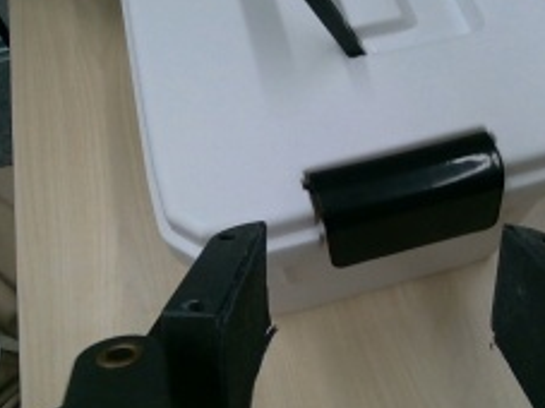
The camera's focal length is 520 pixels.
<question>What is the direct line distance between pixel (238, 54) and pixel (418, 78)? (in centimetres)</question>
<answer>7.1 cm</answer>
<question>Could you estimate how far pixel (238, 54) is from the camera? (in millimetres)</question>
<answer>211 mm</answer>
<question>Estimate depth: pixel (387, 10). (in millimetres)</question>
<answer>215 mm</answer>
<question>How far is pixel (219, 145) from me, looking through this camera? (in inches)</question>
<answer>7.7 in</answer>
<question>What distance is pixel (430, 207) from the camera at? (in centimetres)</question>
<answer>18.3 cm</answer>
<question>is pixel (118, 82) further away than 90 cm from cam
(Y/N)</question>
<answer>N</answer>
